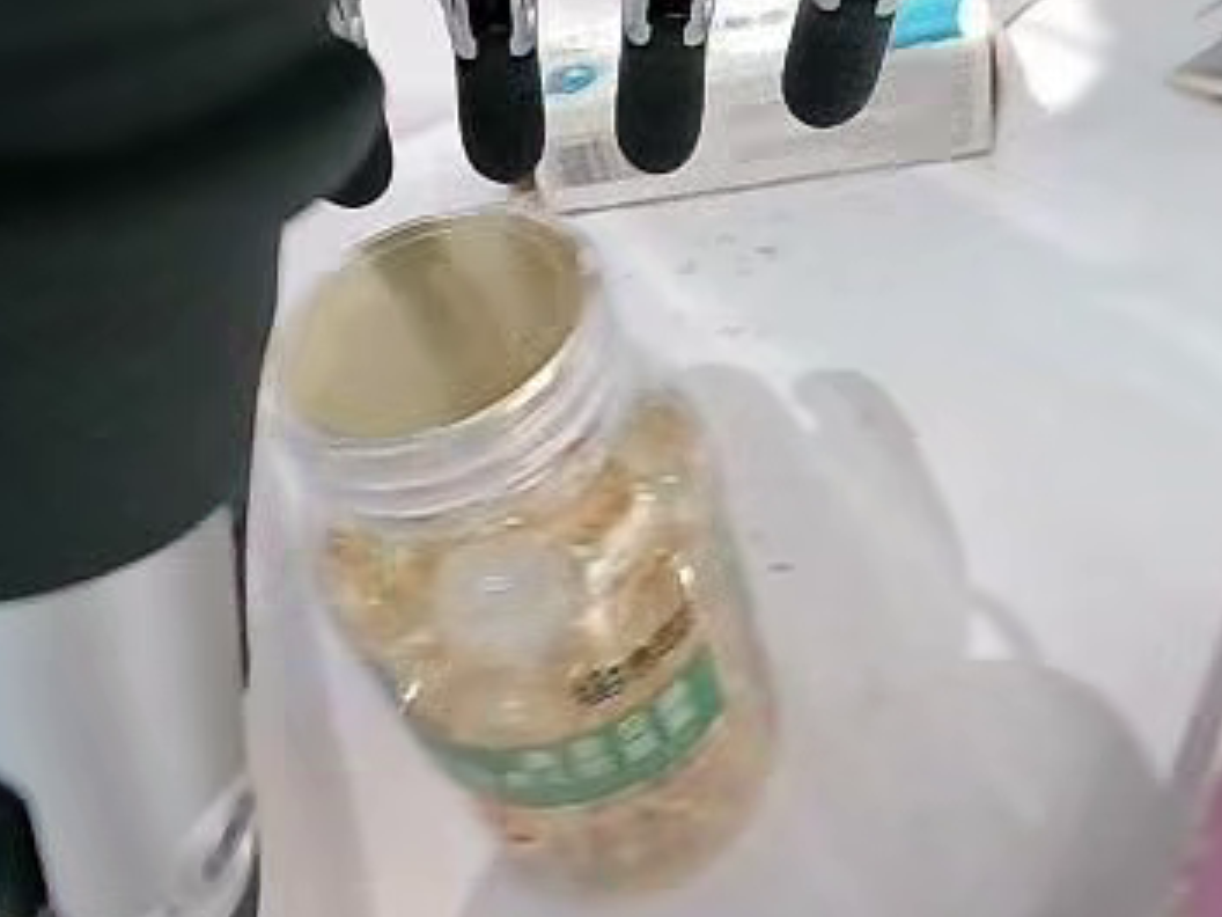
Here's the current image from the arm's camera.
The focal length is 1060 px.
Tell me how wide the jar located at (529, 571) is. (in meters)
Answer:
Roughly 0.05 meters.
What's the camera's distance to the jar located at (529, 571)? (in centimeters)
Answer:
Roughly 12 centimeters.
